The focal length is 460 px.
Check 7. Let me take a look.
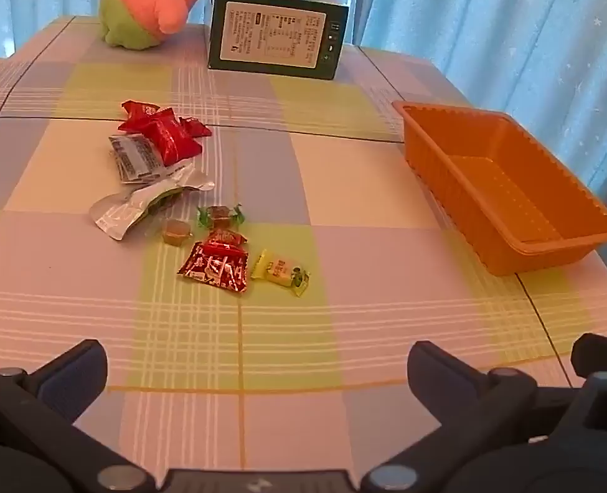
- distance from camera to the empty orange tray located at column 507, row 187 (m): 0.58
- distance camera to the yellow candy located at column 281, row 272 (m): 0.37
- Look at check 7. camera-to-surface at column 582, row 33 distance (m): 0.87
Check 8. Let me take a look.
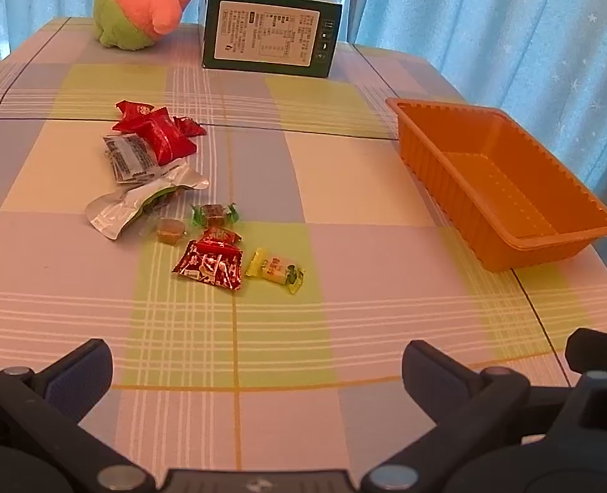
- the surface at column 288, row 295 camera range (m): 0.37
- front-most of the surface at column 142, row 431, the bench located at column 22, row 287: surface at column 142, row 431
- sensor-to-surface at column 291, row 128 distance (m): 0.57
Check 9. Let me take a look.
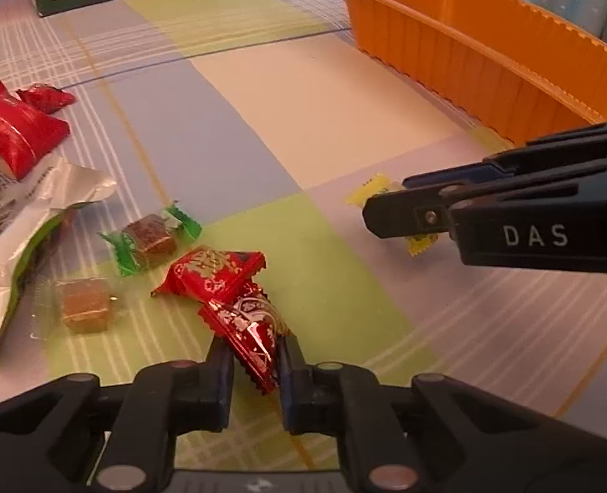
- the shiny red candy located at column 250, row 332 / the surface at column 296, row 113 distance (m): 0.20
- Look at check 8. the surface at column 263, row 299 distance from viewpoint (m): 0.36
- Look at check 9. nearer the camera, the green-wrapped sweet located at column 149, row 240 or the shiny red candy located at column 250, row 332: shiny red candy
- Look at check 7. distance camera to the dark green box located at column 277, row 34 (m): 0.64
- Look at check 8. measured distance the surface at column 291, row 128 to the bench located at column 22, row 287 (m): 0.37
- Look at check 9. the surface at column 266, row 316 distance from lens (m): 0.15
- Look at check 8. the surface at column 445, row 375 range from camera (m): 0.11
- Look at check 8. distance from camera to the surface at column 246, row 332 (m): 0.33
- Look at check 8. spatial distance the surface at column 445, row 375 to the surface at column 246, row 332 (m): 0.24
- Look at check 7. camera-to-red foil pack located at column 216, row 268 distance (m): 0.36
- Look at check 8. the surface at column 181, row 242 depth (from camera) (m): 0.39
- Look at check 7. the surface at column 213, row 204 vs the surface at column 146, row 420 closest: surface at column 146, row 420
